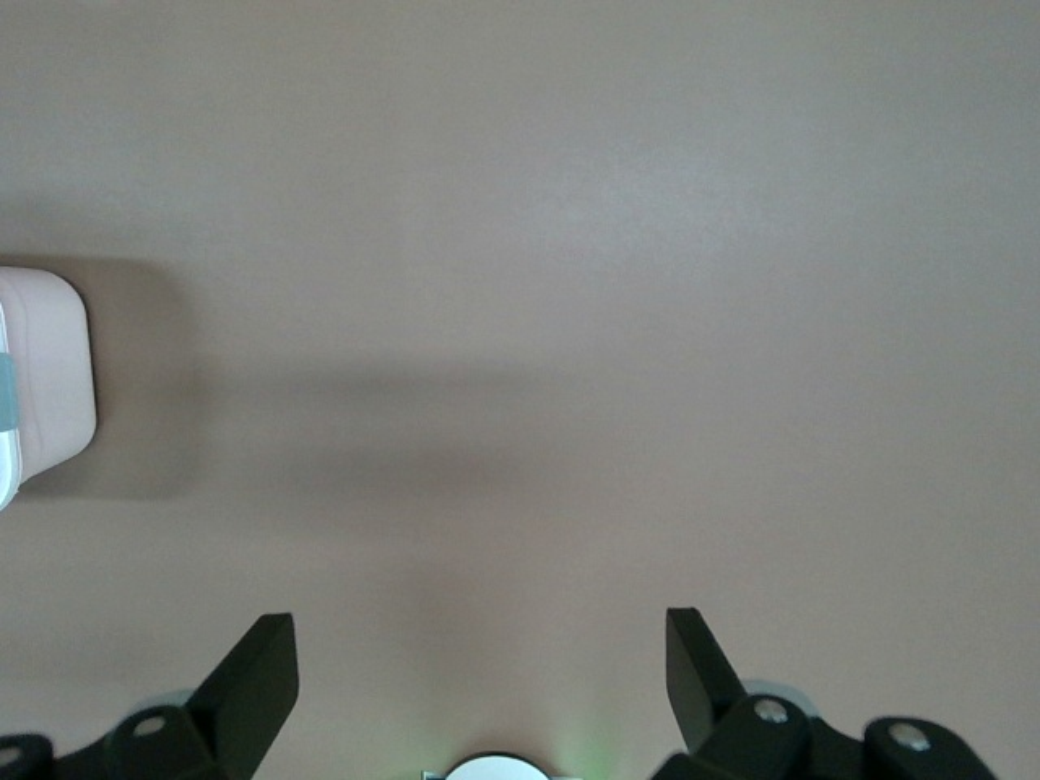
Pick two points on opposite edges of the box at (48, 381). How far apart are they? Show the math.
Physical size ≈ 18.4 cm
Opposite edges: (48, 273), (48, 468)
Size in the image = 468 − 273 = 195 px
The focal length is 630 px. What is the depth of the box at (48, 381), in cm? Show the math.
Distance from the camera = focal length × physical size / size in the image = 630 × 18.4 / 195 = 59.4 cm
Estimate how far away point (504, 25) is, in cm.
57.5
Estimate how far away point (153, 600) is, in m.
0.71
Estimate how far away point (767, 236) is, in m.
0.60
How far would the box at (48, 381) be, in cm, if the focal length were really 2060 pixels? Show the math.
Distance from the camera = focal length × physical size / size in the image = 2060 × 18.4 / 195 = 194.4 cm
